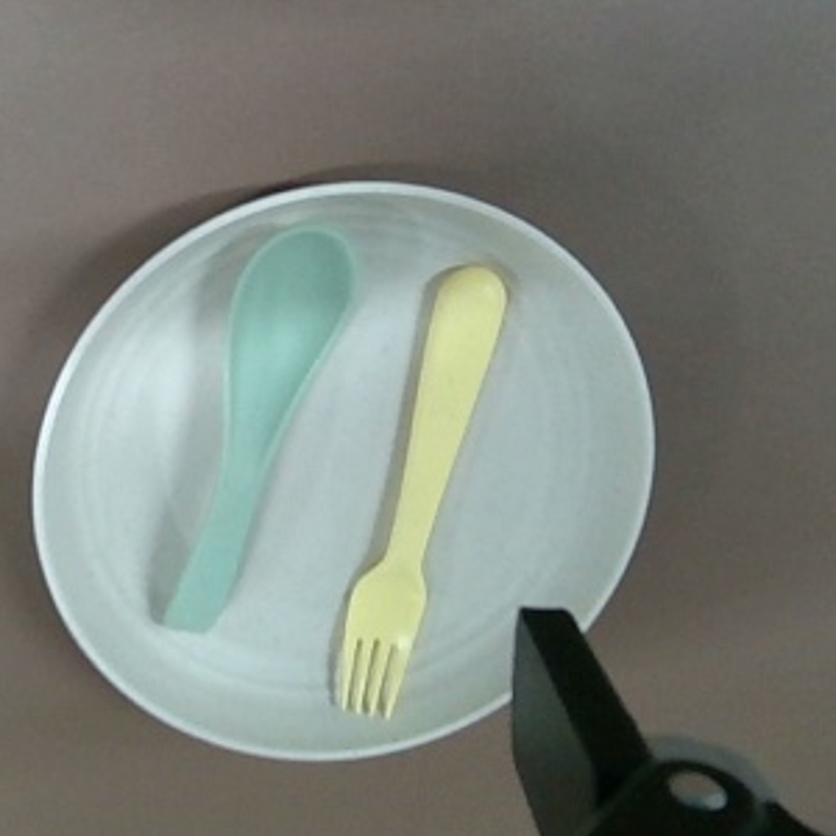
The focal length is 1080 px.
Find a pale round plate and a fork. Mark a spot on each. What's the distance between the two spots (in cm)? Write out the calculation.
Pale round plate: pixel (550, 486), depth ≈ 37.1 cm
Fork: pixel (388, 597), depth ≈ 37.1 cm
Offset across the image ≈ 6.8 cm
Depth offset = 37.1 − 37.1 = 0.0 cm
Straight-line distance = √(offset across the image² + depth offset²) = √(6.8² + 0.0²) = 6.8 cm
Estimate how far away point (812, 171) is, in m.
0.364
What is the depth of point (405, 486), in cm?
36.1
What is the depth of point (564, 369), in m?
0.359
